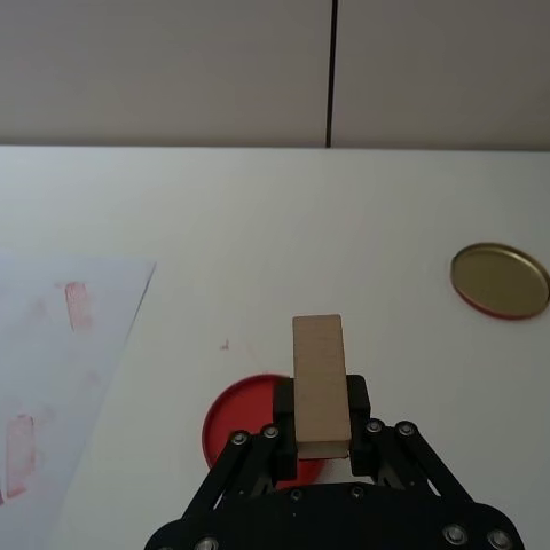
width across the gold lid (centimeters) = 6.7
direct distance the gold lid near [502, 279]–the stamp near [319, 377] (centimeters) = 20.2
